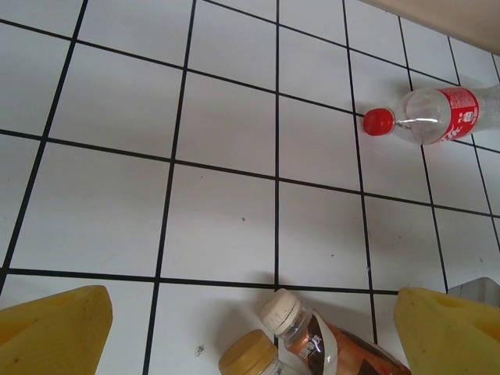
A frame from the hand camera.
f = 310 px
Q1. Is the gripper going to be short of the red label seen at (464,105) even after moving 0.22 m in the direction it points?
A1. Yes.

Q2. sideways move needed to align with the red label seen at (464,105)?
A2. 23.9 cm to the right.

